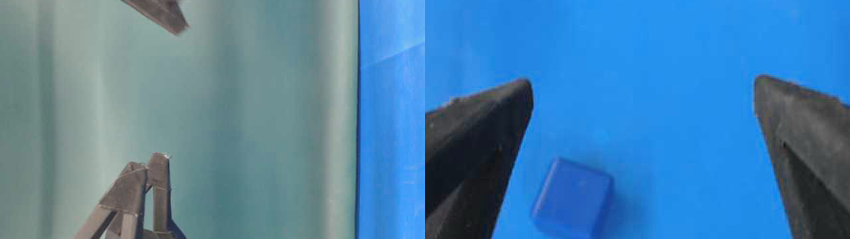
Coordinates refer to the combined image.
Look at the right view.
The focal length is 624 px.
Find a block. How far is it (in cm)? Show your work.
Location: (572, 202)
Endpoints: (540, 190), (609, 215)
Size in the image = √((609 − 540)² + (215 − 190)²) = 73 px
Physical size ≈ 4.7 cm
Depth = focal length × physical size / size in the image = 624 × 4.7 / 73 = 40.2 cm
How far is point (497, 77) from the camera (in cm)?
43.8
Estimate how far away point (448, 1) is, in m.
0.462
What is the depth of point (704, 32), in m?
0.466
